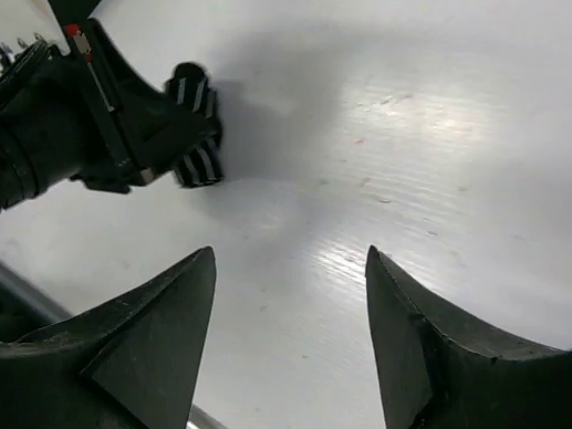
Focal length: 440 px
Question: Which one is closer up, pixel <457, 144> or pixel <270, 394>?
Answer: Pixel <457, 144> is the nearer one.

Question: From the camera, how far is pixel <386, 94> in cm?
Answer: Close to 27.2 cm.

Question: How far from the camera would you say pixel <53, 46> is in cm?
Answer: Roughly 22.9 cm from the viewpoint.

